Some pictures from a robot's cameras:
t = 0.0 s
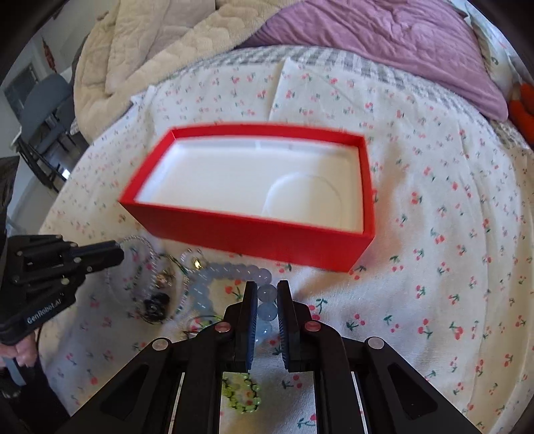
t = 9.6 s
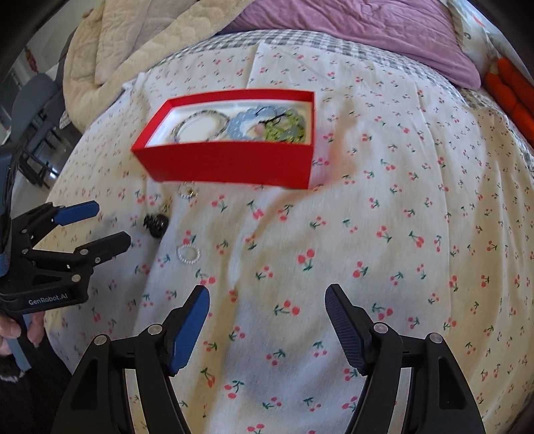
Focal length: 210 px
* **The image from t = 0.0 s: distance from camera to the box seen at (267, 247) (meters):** 0.13
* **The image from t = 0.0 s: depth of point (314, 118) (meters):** 0.22
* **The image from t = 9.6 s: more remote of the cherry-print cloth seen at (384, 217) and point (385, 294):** cherry-print cloth seen at (384, 217)
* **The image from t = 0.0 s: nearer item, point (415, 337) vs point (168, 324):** point (415, 337)
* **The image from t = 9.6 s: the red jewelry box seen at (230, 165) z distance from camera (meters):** 0.17
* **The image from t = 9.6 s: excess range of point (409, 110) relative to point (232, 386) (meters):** 0.09
